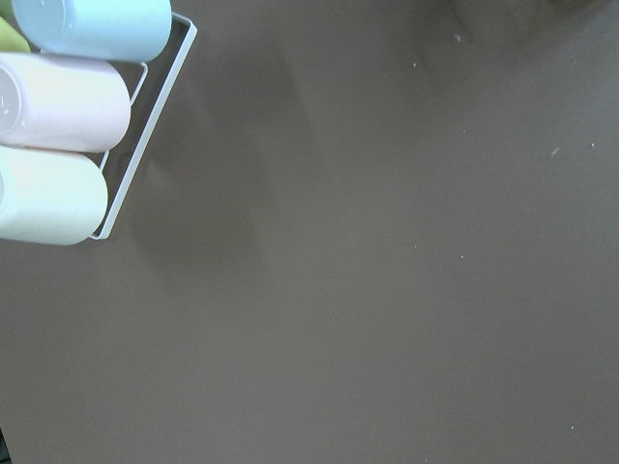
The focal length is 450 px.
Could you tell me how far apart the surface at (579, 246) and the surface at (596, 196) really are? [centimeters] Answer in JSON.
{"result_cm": 4.3}
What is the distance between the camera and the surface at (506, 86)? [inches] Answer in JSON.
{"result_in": 14.7}
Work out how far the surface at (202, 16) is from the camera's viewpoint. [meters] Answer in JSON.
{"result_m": 0.386}
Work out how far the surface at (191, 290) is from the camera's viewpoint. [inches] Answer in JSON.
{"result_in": 15.6}
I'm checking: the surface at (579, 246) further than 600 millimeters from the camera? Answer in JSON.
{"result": false}
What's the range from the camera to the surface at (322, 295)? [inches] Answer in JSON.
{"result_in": 15.3}
